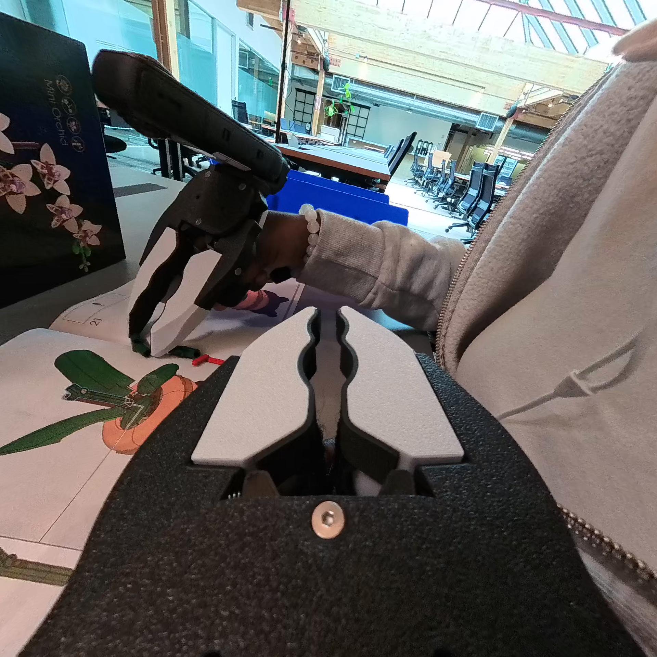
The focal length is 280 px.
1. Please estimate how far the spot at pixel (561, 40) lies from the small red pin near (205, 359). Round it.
about 792 cm
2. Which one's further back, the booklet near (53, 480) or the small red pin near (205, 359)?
the small red pin
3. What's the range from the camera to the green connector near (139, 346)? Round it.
about 21 cm
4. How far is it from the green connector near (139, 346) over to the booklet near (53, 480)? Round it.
about 9 cm
